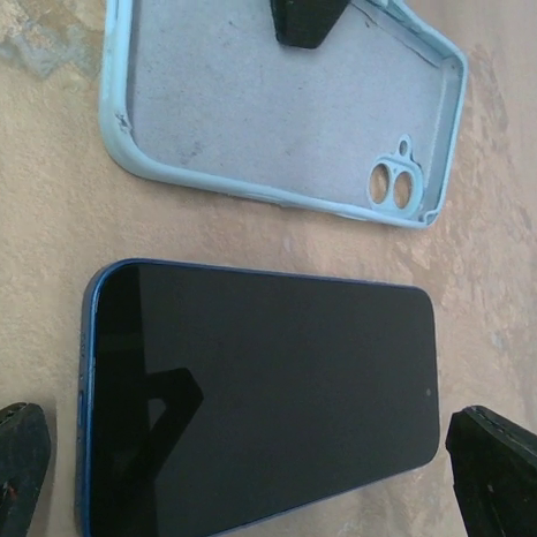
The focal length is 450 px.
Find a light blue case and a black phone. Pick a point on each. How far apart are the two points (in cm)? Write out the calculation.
Light blue case: at (211, 106), depth ~ 13.1 cm
Black phone: at (247, 396), depth ~ 12.6 cm
Gap across the image ~ 8.4 cm
Depth gap = 13.1 - 12.6 = 0.5 cm
Straight-line distance = sqrt(gap across the image**2 + depth gap**2) = sqrt(8.4**2 + 0.5**2) = 8.4 cm
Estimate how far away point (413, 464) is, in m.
0.172
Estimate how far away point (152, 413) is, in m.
0.109
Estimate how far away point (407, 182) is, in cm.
19.5
